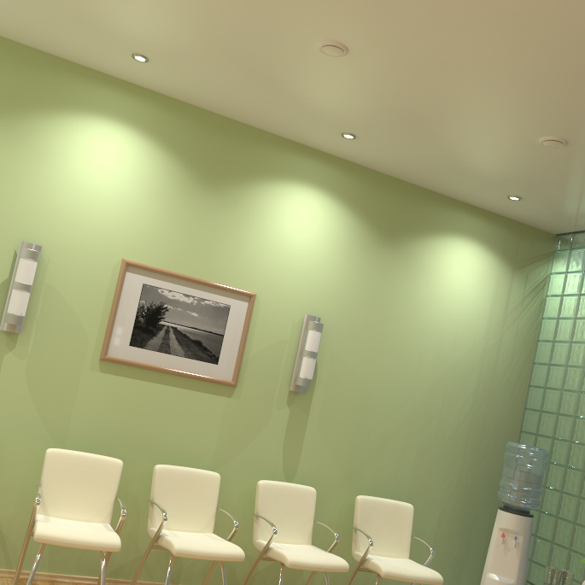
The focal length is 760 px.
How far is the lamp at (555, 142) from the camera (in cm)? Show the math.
Edge pixels: (539, 140), (567, 143)
Actual size ≈ 17.1 cm
Size in the image = √((567 − 539)² + (143 − 140)²) = 28 px
Distance = focal length × actual size / size in the image = 760 × 17.1 / 28 = 464.1 cm
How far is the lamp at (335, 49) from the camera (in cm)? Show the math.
Edge pixels: (319, 46), (348, 51)
Actual size ≈ 15.6 cm
Size in the image = √((348 − 319)² + (51 − 46)²) = 29 px
Distance = focal length × actual size / size in the image = 760 × 15.6 / 29 = 408.8 cm
